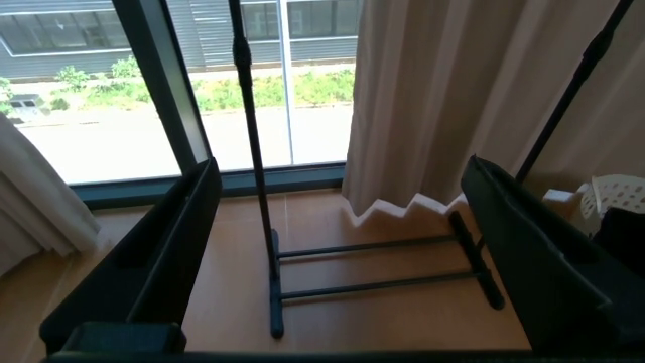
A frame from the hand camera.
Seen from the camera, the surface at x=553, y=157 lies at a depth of 1.23 metres.
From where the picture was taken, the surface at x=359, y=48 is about 0.90 metres away.
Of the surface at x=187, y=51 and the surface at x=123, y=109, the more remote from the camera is the surface at x=123, y=109.
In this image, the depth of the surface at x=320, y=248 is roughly 1.31 metres.
